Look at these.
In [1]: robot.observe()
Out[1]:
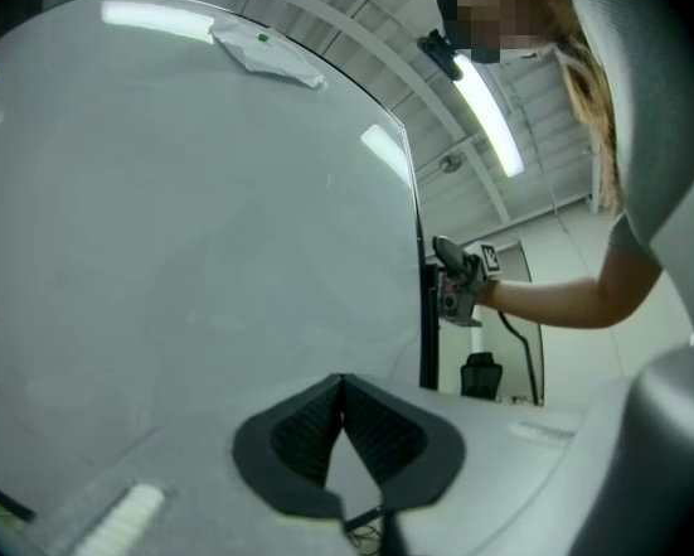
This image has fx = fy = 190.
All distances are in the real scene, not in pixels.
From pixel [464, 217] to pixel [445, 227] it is 0.30m.
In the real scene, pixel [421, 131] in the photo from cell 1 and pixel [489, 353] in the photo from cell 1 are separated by 2.25m, point to point.
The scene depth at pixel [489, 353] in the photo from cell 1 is 1.73m.
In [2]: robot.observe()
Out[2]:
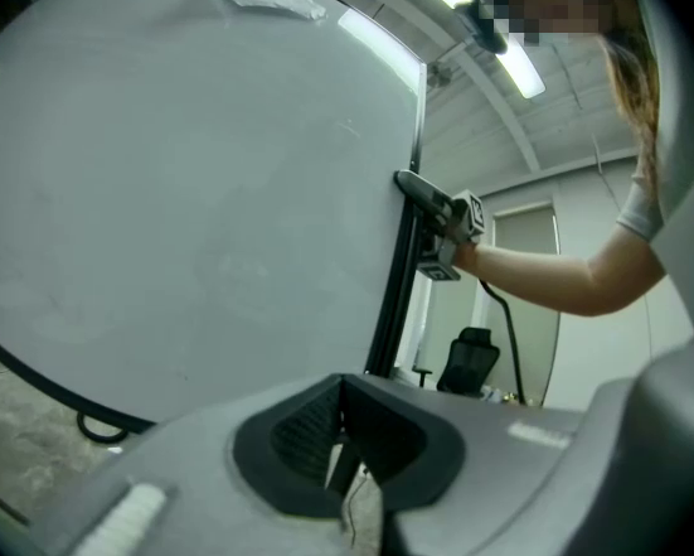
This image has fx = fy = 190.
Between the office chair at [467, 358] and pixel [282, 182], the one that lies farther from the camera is the office chair at [467, 358].
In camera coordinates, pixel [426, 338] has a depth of 2.22m.
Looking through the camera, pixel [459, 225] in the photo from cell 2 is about 0.28m away.
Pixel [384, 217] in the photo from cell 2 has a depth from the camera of 0.23m.
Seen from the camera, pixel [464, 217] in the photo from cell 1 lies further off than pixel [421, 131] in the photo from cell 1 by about 0.90m.
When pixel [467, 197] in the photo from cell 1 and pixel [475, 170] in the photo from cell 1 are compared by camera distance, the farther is pixel [467, 197] in the photo from cell 1.
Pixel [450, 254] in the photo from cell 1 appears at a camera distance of 0.31m.
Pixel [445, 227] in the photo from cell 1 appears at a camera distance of 2.47m.
